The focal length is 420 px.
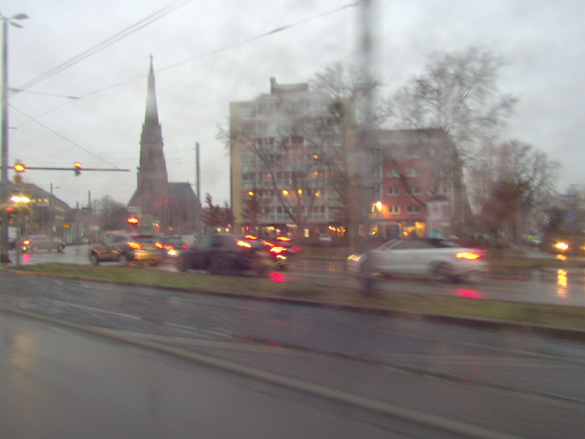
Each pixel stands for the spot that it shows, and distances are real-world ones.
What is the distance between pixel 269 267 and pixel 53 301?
6.92 m

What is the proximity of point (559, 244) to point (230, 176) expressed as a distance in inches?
1859

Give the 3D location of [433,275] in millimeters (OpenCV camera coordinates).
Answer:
(4396, 1712, 13469)

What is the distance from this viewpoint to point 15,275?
16267 mm

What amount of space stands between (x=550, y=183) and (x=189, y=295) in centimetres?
3141

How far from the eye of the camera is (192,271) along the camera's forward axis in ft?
48.7

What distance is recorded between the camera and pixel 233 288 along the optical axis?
10520 mm

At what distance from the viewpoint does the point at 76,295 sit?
1033cm

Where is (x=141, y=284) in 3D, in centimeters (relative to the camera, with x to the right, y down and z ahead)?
(-430, 180, 1164)

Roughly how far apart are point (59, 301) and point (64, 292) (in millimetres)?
1505

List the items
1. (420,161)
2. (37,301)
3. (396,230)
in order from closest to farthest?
(37,301)
(396,230)
(420,161)

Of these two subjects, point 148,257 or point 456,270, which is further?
point 148,257

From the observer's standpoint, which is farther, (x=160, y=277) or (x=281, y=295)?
(x=160, y=277)

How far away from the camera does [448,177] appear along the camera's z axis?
42.7 m

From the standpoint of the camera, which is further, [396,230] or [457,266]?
[396,230]

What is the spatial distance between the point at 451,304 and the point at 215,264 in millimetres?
8443

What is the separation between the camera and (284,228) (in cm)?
6791

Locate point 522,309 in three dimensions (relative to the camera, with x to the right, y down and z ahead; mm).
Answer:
(3947, 1518, 7475)

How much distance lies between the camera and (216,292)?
9946 millimetres

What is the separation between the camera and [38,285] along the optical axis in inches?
500

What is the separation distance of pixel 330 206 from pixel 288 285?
5648 centimetres

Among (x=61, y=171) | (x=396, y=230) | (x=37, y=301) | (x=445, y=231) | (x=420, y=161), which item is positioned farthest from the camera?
(x=420, y=161)

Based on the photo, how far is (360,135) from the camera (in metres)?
8.73
